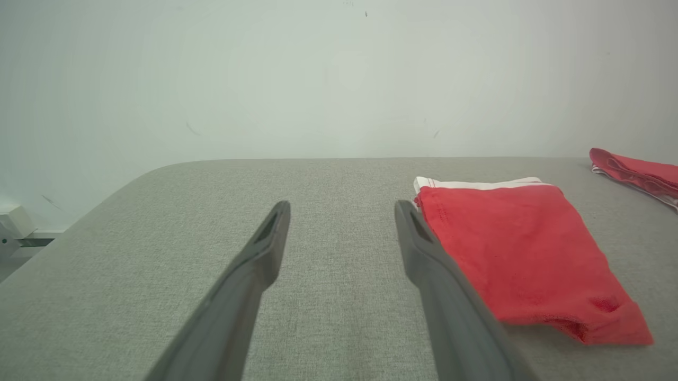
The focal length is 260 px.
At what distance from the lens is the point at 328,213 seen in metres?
0.30

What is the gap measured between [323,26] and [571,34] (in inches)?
21.42

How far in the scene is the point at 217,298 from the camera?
2.49 inches

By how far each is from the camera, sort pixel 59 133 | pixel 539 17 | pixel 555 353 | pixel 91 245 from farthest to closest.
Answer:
pixel 59 133, pixel 539 17, pixel 91 245, pixel 555 353

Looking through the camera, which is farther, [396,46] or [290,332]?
[396,46]

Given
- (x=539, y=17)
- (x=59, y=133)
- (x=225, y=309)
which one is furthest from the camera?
(x=59, y=133)

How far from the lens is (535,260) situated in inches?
8.10

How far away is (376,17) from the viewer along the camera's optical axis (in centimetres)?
50.5

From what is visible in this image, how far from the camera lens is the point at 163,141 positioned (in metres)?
0.60

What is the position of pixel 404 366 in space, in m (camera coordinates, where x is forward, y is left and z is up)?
(0.173, -0.045, -0.115)

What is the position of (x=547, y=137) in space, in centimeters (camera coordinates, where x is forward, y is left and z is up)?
(64.0, -53.9, 16.4)

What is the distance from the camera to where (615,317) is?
0.541ft

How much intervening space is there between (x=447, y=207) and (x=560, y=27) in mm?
602

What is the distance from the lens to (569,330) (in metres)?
0.17

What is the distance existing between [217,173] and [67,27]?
1.599 ft

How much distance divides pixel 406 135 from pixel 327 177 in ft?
1.06

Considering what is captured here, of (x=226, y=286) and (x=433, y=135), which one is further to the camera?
(x=433, y=135)

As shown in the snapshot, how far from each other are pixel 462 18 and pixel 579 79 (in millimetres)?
332

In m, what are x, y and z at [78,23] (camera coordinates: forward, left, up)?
(0.478, 0.537, 0.366)

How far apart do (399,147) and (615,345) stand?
0.53 m

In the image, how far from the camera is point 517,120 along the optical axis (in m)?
0.62

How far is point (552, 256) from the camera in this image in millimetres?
210

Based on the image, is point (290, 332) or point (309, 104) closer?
point (290, 332)
